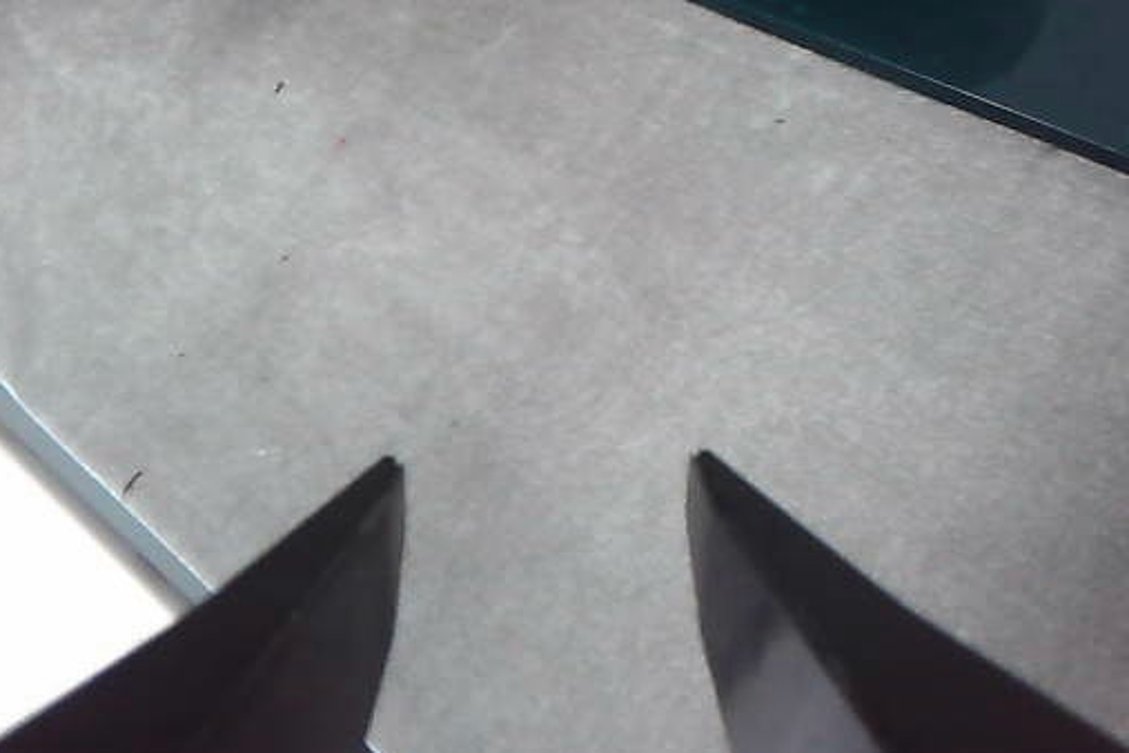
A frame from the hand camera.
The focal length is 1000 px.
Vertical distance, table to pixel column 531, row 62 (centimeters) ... 0
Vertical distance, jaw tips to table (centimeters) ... 17
